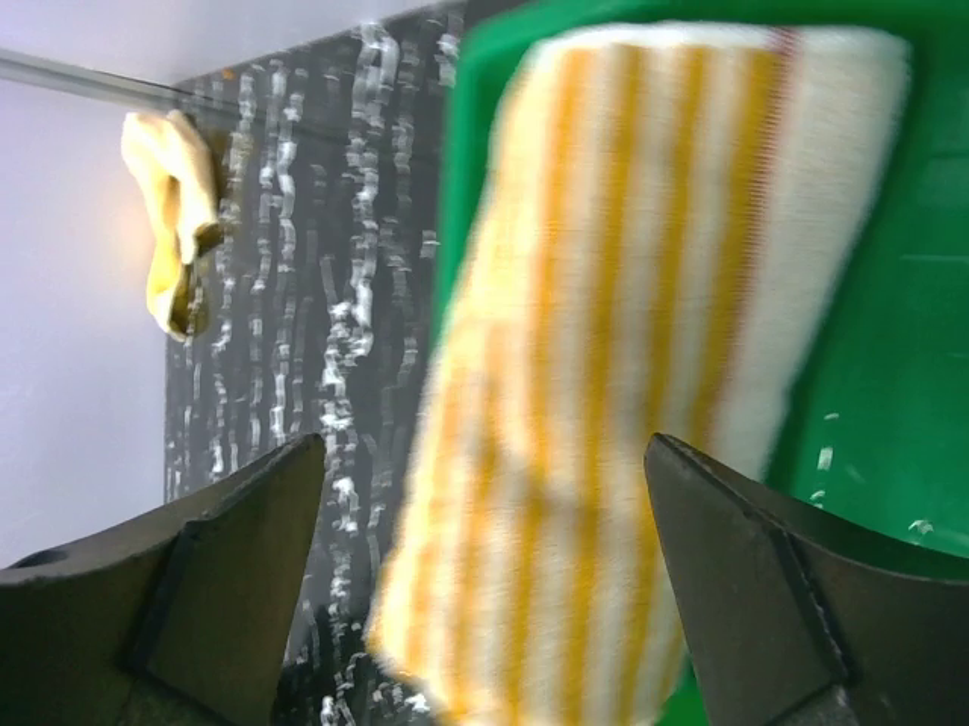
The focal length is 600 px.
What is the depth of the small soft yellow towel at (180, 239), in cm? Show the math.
True span ~ 24.0 cm
Opposite edges: (160, 116), (195, 330)
Span in pixels = sqrt((195 - 160)**2 + (330 - 116)**2) = 217 px
Depth = focal length * true span / span in pixels = 600 * 24.0 / 217 = 66.4 cm
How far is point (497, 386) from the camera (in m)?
0.169
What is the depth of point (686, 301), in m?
0.151
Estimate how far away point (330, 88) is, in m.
0.425
